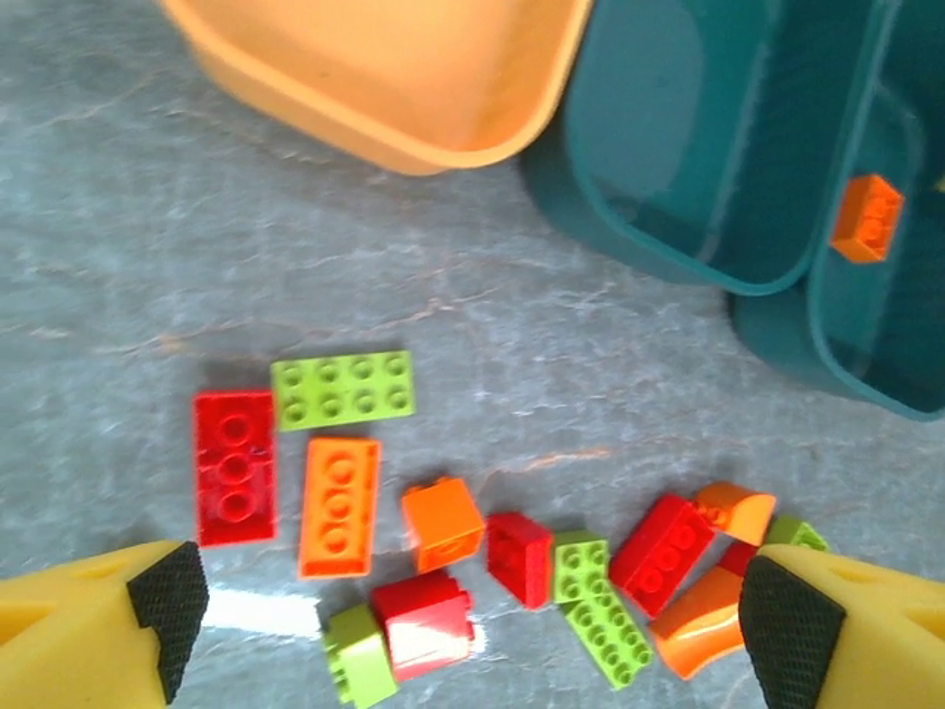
If the red lego at (234,466) must end up exactly halfway across the photo, which way does it travel, right or left?
right
Is a leftward sweep from the image centre the one that risks meeting the red lego at (234,466)?
yes
